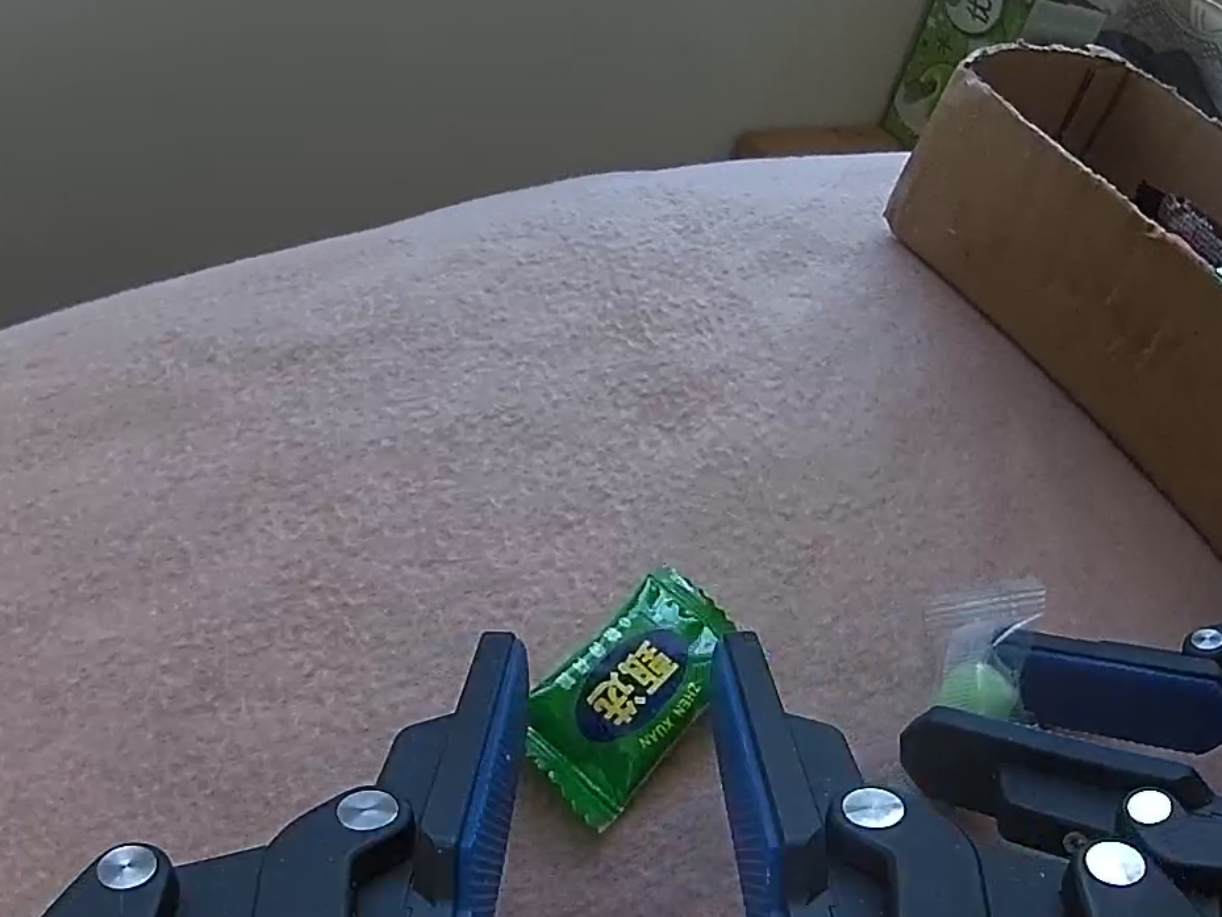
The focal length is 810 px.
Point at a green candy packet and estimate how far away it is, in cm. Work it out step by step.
Pixel: (617, 704)
Edge pixels: (584, 646), (676, 738)
Size in the image = sqrt((676 - 584)^2 + (738 - 646)^2) = 130 px
Physical size ≈ 2.2 cm
Depth = focal length * physical size / size in the image = 810 * 2.2 / 130 = 13.7 cm
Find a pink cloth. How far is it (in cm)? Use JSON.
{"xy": [149, 562], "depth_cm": 13.1}
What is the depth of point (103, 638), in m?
0.120
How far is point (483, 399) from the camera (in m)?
0.170
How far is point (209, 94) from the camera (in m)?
0.465
